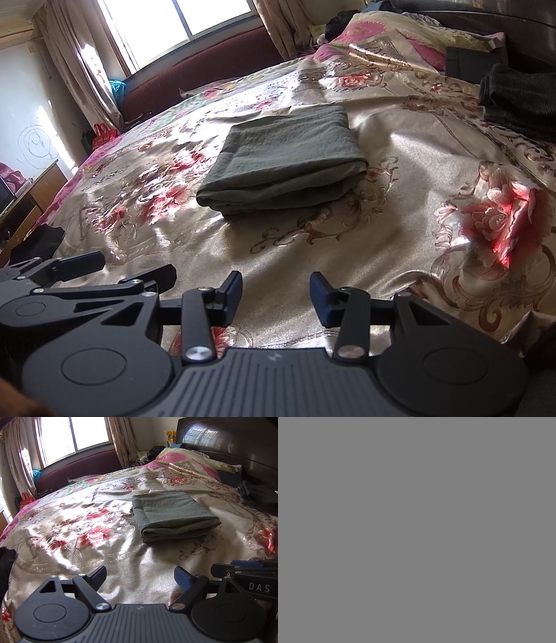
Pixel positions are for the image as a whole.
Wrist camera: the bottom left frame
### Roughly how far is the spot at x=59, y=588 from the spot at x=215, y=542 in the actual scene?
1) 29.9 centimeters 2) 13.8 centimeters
1

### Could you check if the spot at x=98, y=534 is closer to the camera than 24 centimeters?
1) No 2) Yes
1

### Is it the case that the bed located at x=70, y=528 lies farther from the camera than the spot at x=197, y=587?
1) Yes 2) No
1

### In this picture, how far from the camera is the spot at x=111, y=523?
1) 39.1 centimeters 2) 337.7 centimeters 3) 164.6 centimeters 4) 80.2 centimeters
1

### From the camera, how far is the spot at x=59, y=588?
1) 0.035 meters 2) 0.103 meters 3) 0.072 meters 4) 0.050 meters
3

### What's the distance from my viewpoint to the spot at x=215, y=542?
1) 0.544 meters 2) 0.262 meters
2

